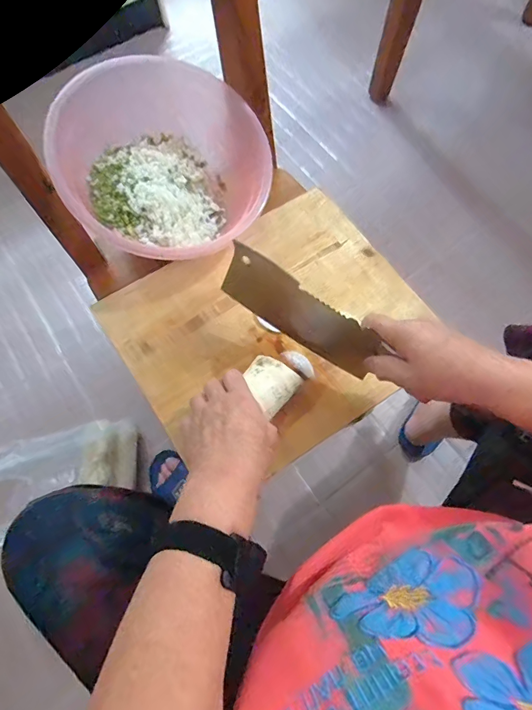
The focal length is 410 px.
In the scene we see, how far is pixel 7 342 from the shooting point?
1007mm

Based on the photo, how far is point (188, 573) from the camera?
0.274 metres

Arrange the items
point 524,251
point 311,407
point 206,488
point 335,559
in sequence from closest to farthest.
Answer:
point 206,488, point 335,559, point 311,407, point 524,251

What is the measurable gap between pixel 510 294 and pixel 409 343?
3.542 feet

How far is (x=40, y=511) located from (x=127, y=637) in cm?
23.8

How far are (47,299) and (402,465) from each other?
0.935 meters

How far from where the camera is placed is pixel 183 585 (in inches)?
10.51

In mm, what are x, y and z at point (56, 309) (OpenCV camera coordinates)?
(-521, -113, 1019)

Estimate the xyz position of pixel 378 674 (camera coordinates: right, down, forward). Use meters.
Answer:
(0.057, 0.163, 0.209)

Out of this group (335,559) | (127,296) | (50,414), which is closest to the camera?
(335,559)

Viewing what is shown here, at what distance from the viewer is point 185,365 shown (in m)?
0.508

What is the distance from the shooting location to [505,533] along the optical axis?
0.943ft

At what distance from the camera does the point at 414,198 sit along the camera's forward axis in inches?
46.16

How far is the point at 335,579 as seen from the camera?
32.6 centimetres

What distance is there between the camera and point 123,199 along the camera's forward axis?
527mm

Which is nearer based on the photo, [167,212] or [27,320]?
[167,212]

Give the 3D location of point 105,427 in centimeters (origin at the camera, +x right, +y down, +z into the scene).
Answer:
(-33.6, 15.1, 85.9)

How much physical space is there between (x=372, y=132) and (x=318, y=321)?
104.3cm

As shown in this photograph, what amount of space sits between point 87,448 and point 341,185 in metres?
0.955

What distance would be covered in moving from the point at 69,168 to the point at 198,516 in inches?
17.10

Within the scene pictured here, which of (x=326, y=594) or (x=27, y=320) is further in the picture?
(x=27, y=320)

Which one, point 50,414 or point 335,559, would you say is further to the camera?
point 50,414

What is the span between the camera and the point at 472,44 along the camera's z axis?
60.03 inches
